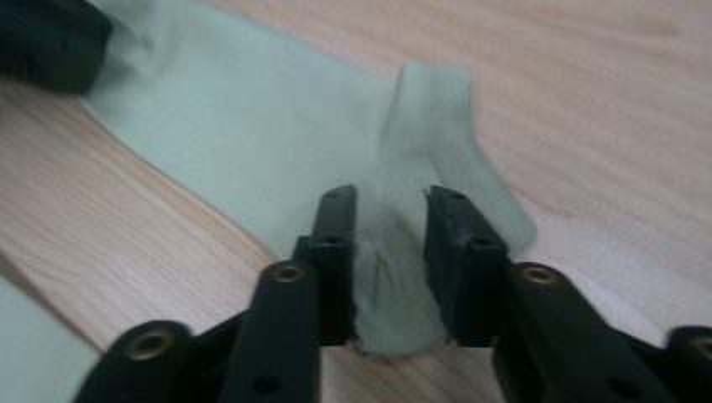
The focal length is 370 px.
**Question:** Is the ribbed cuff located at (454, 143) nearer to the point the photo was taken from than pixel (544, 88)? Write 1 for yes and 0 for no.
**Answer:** 1

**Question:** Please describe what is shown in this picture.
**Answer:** A black two-fingered gripper is pinching a pale green piece of fabric with a ribbed edge above a light wood-grain surface, with another dark object partly visible at the upper left.

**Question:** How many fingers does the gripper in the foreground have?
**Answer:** Two fingers

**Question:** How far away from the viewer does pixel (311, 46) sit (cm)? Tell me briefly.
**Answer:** Along the camera's viewing axis, pixel (311, 46) is 15.3 centimetres out.

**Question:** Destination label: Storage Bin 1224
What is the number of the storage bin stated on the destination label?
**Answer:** The storage bin number is 1224.

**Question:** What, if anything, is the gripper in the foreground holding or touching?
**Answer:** Pale green fabric

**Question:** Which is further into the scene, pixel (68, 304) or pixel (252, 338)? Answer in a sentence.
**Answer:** Between pixel (68, 304) and pixel (252, 338), the object deeper in the scene is pixel (68, 304).

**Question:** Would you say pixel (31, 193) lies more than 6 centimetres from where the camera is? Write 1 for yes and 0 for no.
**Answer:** 1

